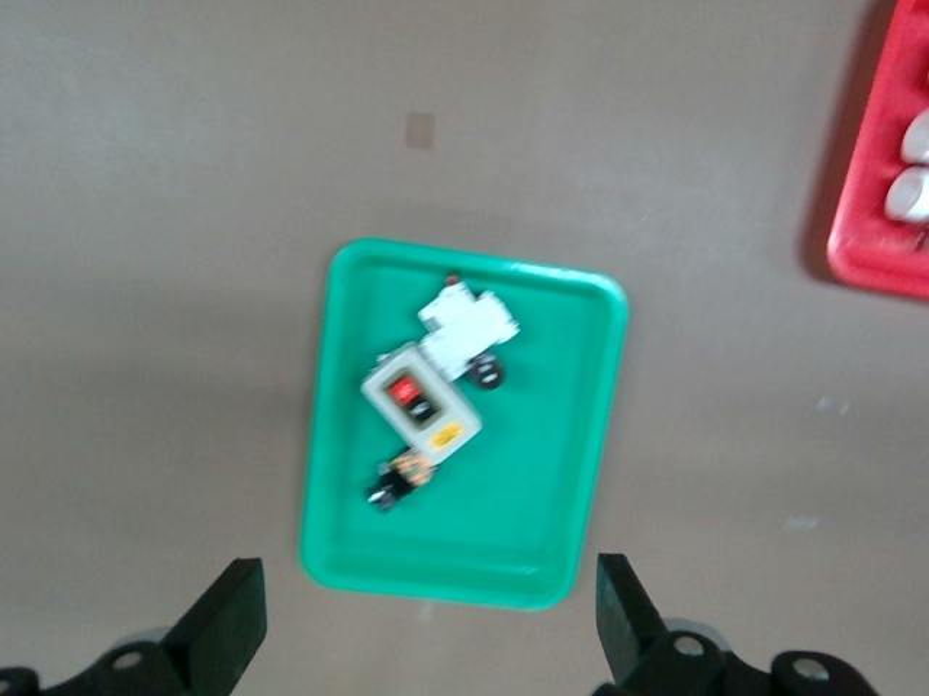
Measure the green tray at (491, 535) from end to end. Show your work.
True span ≈ 33.3 cm
Edge pixels: (440, 598), (483, 255)
Span in pixels = √((483 - 440)² + (598 - 255)²) = 346 px
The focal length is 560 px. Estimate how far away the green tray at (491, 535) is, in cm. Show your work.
Depth = focal length · true span / span in pixels = 560 · 33.3 / 346 = 53.9 cm
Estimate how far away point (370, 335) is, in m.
0.517
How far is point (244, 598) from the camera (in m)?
0.137
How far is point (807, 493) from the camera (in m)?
0.571
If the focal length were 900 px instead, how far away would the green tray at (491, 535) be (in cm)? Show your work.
Depth = focal length · true span / span in pixels = 900 · 33.3 / 346 = 86.6 cm
